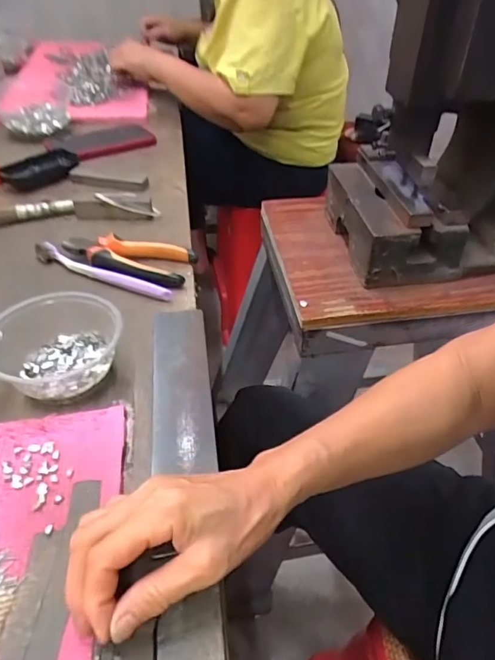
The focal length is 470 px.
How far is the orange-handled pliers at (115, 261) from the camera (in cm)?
54.0
